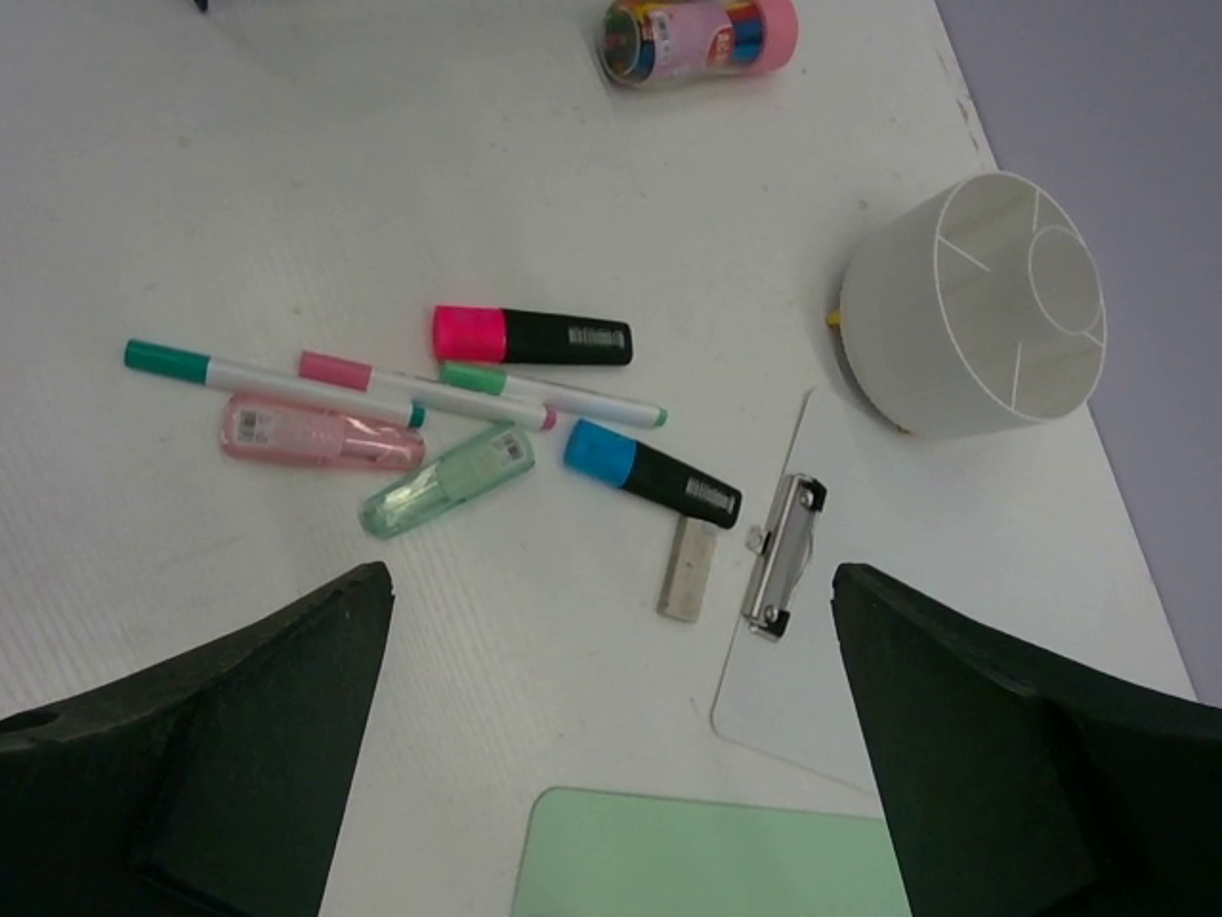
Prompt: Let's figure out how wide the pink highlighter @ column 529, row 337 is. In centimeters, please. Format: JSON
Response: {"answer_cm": 2.6}

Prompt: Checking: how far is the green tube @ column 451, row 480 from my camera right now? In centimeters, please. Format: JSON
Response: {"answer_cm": 34.6}

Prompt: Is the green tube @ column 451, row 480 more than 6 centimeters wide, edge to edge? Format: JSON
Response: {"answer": false}

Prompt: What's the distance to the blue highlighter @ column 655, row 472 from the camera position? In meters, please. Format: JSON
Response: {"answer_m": 0.392}

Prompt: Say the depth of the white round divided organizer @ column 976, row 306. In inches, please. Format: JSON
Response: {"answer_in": 16.6}

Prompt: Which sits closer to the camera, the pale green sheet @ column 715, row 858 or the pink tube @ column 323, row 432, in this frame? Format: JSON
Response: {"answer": "pink tube"}

